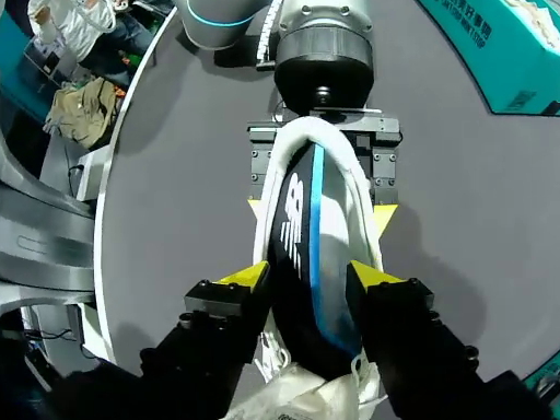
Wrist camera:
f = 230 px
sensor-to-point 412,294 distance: 3.0 inches
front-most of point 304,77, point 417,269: point 304,77
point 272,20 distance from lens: 7.0 inches
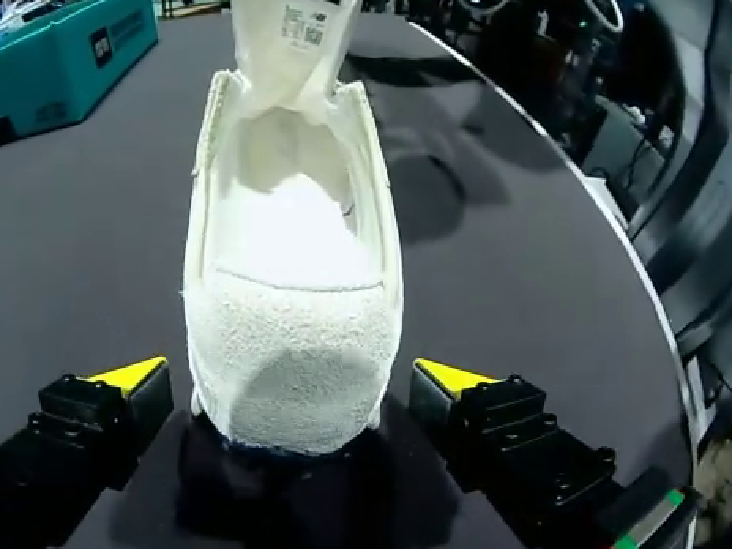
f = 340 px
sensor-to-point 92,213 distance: 7.7 inches
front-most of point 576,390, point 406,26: point 576,390
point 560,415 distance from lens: 7.0 inches
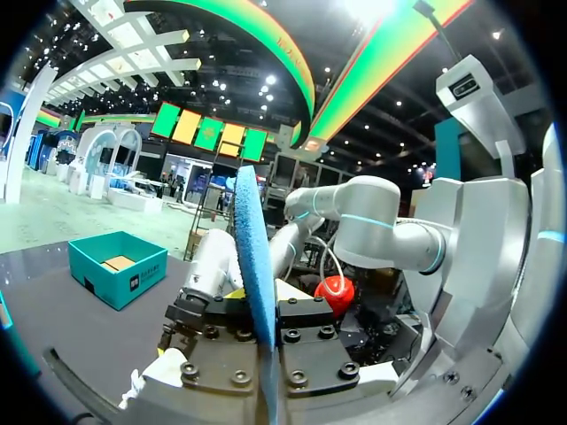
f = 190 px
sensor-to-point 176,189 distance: 251.0 inches
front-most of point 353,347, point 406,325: point 406,325
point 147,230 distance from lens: 132.8 inches
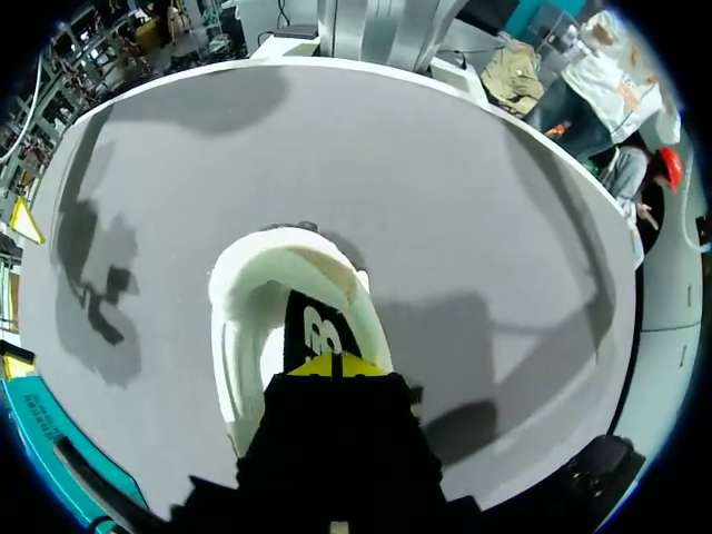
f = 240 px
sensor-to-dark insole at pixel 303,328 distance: 4.2 inches
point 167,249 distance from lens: 6.7 inches
